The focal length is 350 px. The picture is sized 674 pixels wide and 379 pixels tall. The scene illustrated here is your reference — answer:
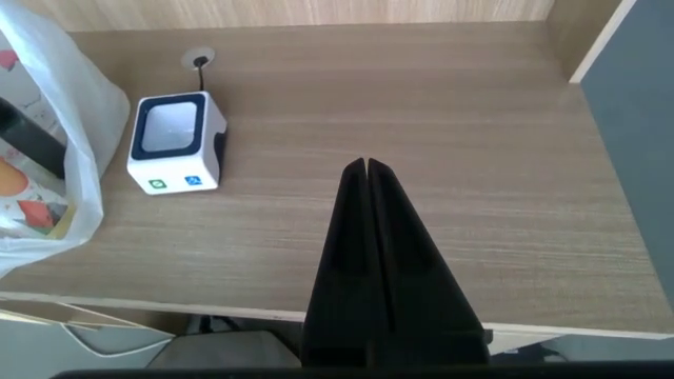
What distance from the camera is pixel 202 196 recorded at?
1.440 feet

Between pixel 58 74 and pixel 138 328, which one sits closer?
pixel 58 74

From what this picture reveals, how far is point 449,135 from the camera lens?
18.13 inches

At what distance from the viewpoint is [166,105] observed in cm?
43.4

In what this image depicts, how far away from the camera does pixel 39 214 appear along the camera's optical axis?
0.392 m

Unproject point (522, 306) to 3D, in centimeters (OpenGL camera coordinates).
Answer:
(18.8, -11.8, -34.5)

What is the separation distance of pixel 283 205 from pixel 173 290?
154mm

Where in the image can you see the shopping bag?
(63,137)

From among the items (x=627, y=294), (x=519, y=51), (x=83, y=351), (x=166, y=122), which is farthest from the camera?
(x=83, y=351)

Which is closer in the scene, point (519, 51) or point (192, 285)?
point (192, 285)

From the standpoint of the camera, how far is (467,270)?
36.7 cm

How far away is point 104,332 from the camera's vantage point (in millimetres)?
1063

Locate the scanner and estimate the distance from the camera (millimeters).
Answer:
(173, 142), 411 millimeters

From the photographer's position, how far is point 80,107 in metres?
0.426

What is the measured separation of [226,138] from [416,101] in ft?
0.905

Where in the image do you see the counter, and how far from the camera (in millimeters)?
(475, 105), 484 millimeters

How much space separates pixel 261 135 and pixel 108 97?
220 mm

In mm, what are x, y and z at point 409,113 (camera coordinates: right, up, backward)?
(103, 108, -486)

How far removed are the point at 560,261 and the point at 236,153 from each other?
0.412 m

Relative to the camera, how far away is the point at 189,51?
23.49 inches

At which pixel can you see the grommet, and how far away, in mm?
(197, 55), 589 mm
